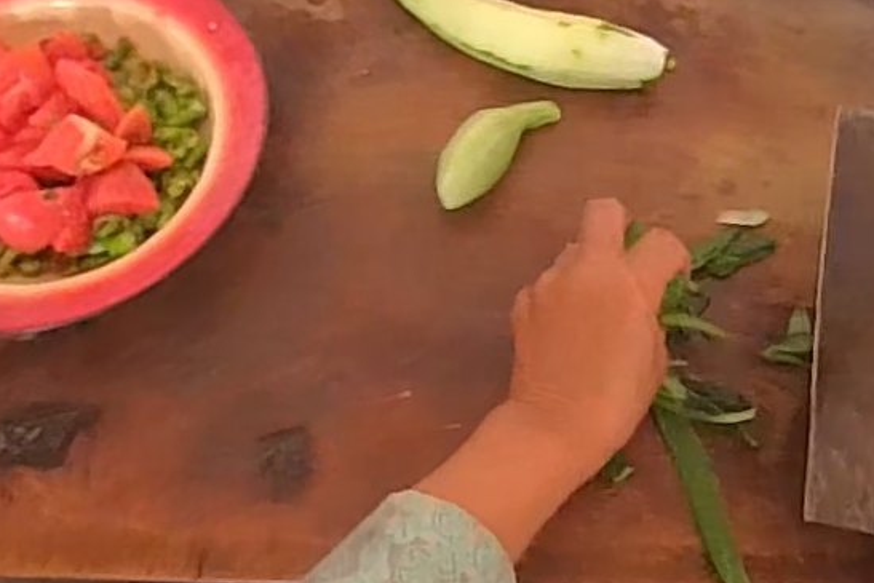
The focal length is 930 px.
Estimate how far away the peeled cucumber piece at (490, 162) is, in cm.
51.6
